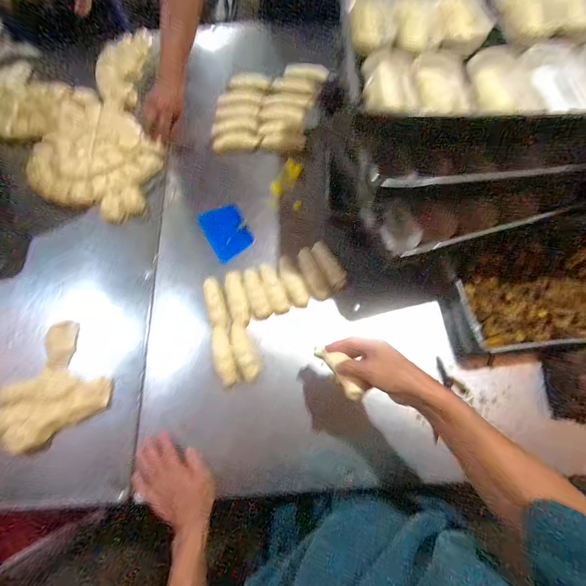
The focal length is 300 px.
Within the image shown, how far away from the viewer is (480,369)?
0.548 m

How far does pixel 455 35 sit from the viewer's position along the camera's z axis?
45.0cm

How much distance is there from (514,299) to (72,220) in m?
0.955

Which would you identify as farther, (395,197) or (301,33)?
(301,33)

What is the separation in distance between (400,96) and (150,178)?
0.584 m

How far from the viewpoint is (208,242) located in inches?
25.84

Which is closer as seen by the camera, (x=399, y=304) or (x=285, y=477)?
(x=285, y=477)

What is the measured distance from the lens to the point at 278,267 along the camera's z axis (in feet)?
2.018

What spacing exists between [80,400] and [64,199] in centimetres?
44.6

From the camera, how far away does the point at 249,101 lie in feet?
2.538

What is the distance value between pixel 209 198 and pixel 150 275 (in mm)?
218

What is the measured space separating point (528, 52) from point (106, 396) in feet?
2.837

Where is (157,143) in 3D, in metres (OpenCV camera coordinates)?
(-0.334, -0.367, 0.748)

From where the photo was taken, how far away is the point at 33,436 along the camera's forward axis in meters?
0.537

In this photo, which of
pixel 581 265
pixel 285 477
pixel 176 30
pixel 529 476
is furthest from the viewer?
pixel 176 30

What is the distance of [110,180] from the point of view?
0.705 meters

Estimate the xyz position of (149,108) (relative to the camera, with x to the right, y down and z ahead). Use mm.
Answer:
(-344, -442, 729)

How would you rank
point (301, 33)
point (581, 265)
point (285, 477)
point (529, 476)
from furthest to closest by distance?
point (301, 33) → point (581, 265) → point (285, 477) → point (529, 476)

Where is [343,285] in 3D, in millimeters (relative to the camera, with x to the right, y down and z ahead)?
(104, -15, 606)

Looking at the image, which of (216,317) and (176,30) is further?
(176,30)

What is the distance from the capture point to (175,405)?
54.8 centimetres

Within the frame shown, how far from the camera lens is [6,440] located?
528 mm

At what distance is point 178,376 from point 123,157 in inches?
21.61
